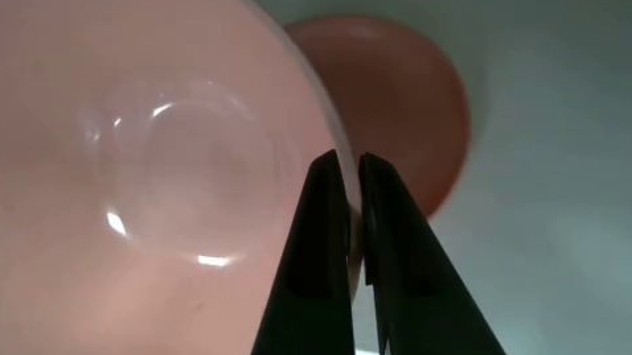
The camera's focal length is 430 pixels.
### How far are the red bowl at 410,96 and the spot at 242,168 from each other?
a. 0.218 meters
b. 0.798 meters
c. 0.417 meters
d. 0.114 meters
d.

### From the viewpoint of this shot, is the red bowl at 410,96 under 0.17 meters away?
a. Yes
b. No
b.

### At what distance from the camera does the spot at 45,4 appear?
a. 0.087 meters
b. 0.130 meters
c. 0.038 meters
d. 0.057 meters
b.

### I want to know how far the spot at 570,145 is from the camera.
a. 0.200 meters
b. 0.114 meters
c. 0.351 meters
a.

### Nearer to camera: the spot at 369,29, or the spot at 242,168?
a. the spot at 242,168
b. the spot at 369,29
a.

### The spot at 600,218 is how far from the camera?
a. 0.334 meters
b. 0.184 meters
b.

### depth from camera for the spot at 29,89
a. 0.091 meters
b. 0.153 meters
c. 0.258 meters
d. 0.435 meters
b.

